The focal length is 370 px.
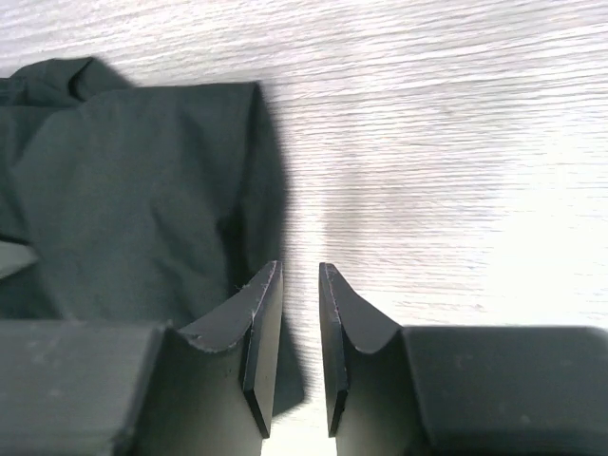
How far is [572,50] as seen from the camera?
17.4 cm

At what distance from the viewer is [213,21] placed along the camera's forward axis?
8.71 inches

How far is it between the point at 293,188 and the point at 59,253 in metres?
0.180

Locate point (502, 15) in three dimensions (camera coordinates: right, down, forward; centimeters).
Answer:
(9.6, -10.3, 17.9)

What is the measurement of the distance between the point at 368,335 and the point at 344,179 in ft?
0.477

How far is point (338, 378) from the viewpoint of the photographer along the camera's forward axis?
71mm

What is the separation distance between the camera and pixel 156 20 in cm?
23.2

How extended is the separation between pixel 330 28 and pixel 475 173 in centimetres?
11.1

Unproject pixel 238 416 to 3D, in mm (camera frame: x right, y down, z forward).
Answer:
(-12, 33, 65)

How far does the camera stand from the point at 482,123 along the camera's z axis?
7.44 inches

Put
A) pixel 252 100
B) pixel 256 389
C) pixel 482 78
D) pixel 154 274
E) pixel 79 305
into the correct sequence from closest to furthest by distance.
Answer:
pixel 256 389
pixel 482 78
pixel 252 100
pixel 154 274
pixel 79 305

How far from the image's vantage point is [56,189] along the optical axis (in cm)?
25.9

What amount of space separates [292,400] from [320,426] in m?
0.025

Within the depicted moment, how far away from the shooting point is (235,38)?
219 mm

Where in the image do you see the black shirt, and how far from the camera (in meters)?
(142, 190), 0.237 meters

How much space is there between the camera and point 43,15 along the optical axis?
25.5 cm

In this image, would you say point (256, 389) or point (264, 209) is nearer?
point (256, 389)

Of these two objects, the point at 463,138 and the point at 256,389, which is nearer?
the point at 256,389
